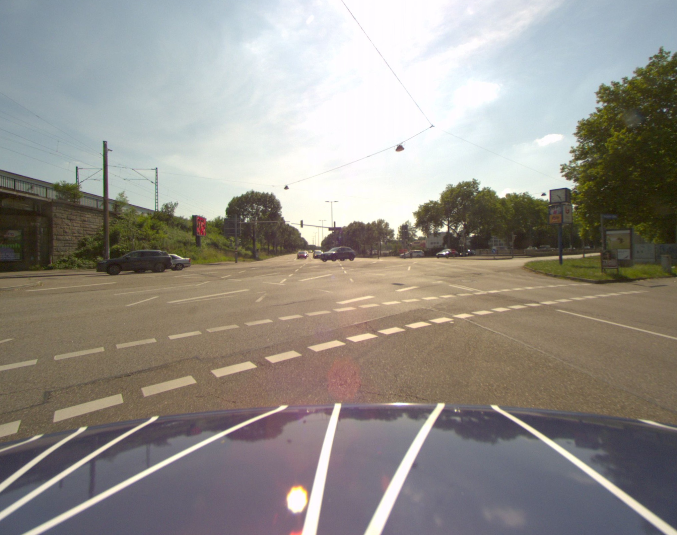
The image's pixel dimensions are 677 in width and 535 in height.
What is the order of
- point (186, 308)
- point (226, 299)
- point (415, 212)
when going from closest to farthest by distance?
1. point (186, 308)
2. point (226, 299)
3. point (415, 212)

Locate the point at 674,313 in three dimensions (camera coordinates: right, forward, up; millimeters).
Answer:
(8186, 7498, -1089)

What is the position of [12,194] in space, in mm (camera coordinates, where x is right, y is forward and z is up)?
(-24812, 22950, 5589)

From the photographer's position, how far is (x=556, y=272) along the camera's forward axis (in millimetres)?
16500

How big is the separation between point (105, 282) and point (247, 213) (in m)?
41.2

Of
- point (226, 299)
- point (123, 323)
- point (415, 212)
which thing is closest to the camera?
point (123, 323)

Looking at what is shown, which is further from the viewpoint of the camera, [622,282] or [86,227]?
[86,227]

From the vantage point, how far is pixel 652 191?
982 inches

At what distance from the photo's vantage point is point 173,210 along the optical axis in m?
47.2

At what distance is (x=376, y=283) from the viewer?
1346cm

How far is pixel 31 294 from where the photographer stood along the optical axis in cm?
1179

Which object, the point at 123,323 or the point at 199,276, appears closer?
the point at 123,323

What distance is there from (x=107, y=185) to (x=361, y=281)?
2696 centimetres

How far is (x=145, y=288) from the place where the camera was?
13.0 m

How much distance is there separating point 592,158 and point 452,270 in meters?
21.9

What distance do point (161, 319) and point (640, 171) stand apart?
36.1 metres

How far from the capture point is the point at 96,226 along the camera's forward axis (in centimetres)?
3241

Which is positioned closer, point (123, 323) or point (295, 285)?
point (123, 323)

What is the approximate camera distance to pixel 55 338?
586cm

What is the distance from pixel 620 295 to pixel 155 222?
43010 millimetres

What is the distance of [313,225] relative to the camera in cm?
4804

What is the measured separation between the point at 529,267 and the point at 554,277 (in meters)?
5.46

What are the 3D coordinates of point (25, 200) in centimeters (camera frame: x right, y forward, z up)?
(-2624, 2531, 562)
